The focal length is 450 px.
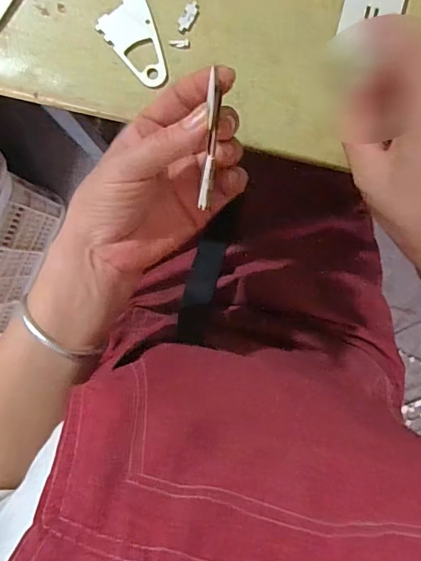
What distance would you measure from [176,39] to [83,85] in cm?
8.3

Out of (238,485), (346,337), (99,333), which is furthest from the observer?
(346,337)

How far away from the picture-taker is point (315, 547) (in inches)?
8.12

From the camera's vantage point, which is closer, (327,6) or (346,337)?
(327,6)

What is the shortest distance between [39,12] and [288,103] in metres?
0.212

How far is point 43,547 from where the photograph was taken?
184 mm

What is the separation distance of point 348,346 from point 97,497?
355mm

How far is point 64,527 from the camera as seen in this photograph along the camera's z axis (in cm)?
19.2

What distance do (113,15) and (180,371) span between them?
0.933ft

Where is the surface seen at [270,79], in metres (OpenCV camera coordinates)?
(0.048, -0.161, 0.359)

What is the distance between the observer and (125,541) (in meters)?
0.194

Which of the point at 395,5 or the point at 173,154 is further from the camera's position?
the point at 395,5

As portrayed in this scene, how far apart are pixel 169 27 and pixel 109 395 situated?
28.6 centimetres

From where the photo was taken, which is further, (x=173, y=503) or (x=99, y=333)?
(x=99, y=333)

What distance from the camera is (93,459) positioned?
0.725ft

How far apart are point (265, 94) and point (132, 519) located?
309 millimetres

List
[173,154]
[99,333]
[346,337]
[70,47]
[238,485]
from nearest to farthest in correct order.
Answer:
[238,485] < [173,154] < [99,333] < [70,47] < [346,337]

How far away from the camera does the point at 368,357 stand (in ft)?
1.657

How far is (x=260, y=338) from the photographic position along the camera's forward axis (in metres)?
0.486

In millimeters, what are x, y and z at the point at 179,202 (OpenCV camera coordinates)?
(-23, -56, 322)

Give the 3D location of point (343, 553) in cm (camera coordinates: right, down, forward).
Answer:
(5.9, 12.0, 20.4)

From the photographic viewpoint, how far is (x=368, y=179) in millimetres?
295

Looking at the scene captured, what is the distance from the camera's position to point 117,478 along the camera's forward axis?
0.709ft
